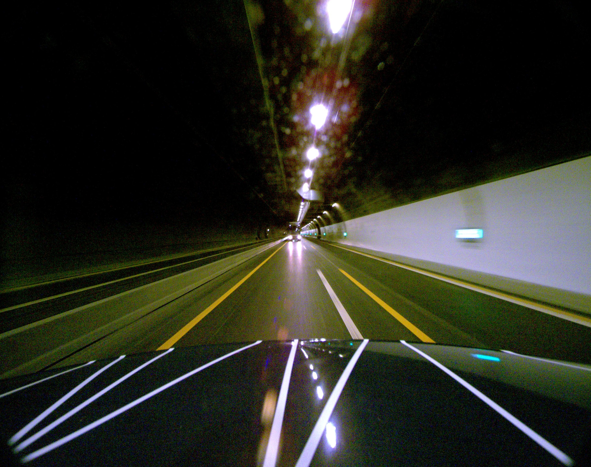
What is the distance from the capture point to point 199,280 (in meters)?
6.25

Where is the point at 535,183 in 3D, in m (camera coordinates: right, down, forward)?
(6.25, -1.36, 5.44)

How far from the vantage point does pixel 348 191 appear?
18520 millimetres

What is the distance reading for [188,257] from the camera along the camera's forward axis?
648 inches

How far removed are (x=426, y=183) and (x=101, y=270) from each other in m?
15.8

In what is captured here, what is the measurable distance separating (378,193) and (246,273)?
10.3m

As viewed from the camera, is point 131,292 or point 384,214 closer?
point 131,292

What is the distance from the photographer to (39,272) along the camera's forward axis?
8.15m

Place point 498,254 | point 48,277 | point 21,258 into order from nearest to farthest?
point 498,254 → point 21,258 → point 48,277

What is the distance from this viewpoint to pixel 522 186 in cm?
574

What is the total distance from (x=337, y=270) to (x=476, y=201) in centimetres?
552

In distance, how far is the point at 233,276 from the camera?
27.3 feet

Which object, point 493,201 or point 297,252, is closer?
point 493,201

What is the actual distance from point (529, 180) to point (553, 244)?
1.73 meters

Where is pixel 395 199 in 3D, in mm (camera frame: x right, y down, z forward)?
(6008, -2193, 12602)

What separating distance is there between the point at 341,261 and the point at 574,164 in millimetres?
8287

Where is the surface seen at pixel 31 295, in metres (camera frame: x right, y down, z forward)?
(-8.02, 1.80, 6.27)

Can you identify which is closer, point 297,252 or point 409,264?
point 409,264

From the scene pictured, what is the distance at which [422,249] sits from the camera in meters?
10.6

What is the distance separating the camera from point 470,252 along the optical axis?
7.63 metres

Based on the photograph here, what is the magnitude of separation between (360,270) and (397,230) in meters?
6.41

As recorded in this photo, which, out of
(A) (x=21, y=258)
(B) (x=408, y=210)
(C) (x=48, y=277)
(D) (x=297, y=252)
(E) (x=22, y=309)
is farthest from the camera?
(D) (x=297, y=252)

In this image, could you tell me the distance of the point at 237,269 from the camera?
32.9 feet
